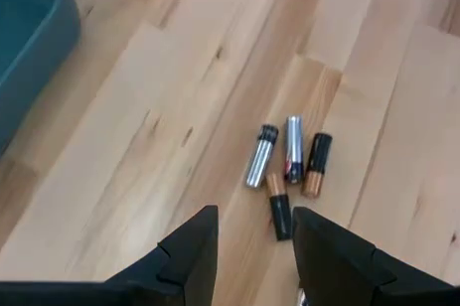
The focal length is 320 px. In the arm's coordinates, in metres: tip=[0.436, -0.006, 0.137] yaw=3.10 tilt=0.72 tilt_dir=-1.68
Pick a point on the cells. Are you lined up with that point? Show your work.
Cells: pixel (288, 167)
Where the gripper would land if it went straight down: (231, 262)
Error right in the image ≈ 0.041 m
Error up in the image ≈ 0.066 m
Image right, in the arm's axes = (cos(yaw), sin(yaw)) = (cos(3.10), sin(3.10)) = (-0.999, 0.042)
Image up, in the arm's axes = (-sin(yaw), cos(yaw)) = (-0.042, -0.999)
Move = error right · image right + error up · image up = 0.041 · (-0.999, 0.042) + 0.066 · (-0.042, -0.999) = (-0.044, -0.064) m
Target = tip + move = (0.436, -0.006) + (-0.044, -0.064) = (0.392, -0.070) m
Distance to move = √((-0.044)² + (-0.064)²) = 0.078 m
Lined up (within 0.02 m)? 0.078 ≥ 0.02, so no
